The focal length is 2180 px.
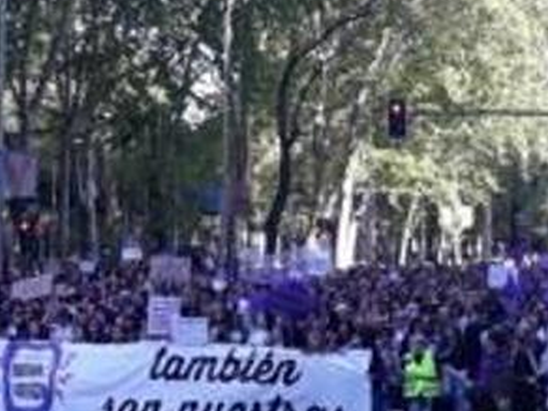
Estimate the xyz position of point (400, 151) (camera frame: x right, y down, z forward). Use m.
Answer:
(4.40, -1.89, 75.78)

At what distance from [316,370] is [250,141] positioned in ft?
162

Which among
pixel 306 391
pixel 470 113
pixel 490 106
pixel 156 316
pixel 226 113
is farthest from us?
pixel 490 106

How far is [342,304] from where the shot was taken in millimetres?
36439

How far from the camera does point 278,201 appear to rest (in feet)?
210

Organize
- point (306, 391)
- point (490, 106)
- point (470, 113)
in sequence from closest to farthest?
point (306, 391)
point (470, 113)
point (490, 106)

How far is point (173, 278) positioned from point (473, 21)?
27.8 m

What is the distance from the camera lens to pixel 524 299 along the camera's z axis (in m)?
45.2

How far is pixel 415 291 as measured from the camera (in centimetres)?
4306

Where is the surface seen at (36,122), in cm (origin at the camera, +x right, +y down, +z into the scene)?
(-831, -289, 7598)

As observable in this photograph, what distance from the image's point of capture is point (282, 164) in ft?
209

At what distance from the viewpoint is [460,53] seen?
6872cm

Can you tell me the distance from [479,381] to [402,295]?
1568cm

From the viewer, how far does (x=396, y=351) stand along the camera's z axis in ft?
93.7

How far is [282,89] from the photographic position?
2458 inches

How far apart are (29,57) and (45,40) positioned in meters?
1.96

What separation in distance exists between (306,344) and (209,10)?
30.1 m

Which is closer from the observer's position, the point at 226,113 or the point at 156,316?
the point at 156,316

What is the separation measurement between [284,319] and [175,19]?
25323mm

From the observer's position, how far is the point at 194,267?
58.3 m

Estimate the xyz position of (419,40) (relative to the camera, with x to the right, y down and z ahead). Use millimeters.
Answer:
(4612, -5239, 69104)

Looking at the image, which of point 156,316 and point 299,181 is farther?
point 299,181
